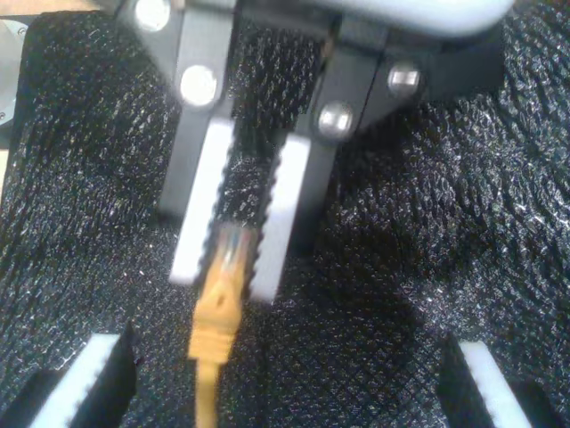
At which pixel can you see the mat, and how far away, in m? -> (x=401, y=223), 0.382 m
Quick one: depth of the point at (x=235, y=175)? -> 0.405 m
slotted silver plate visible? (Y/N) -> N
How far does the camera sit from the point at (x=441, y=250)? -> 0.374 m
